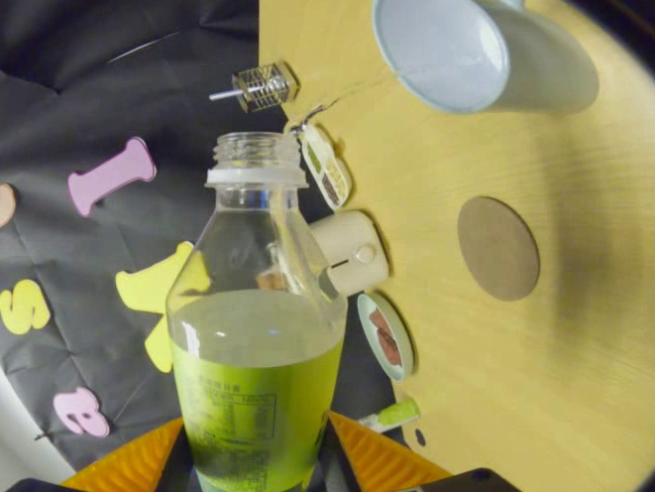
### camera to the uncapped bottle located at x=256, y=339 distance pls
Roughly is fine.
approx. 8 centimeters

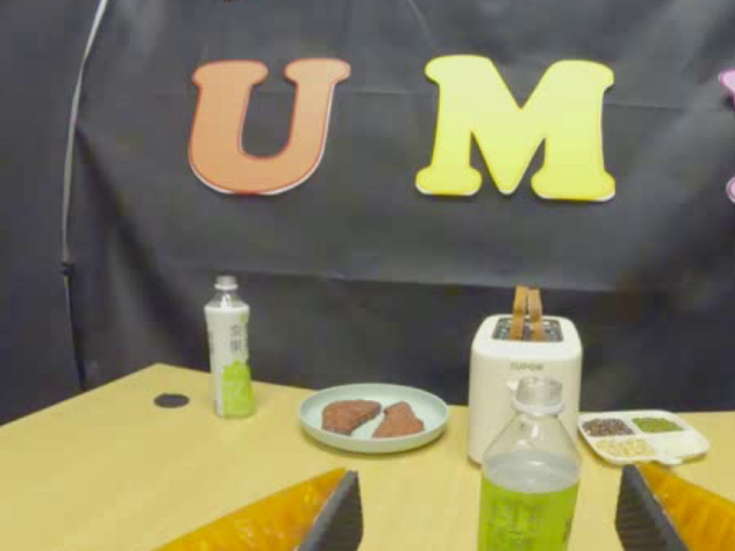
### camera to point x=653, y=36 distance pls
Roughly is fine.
approx. 77 centimeters

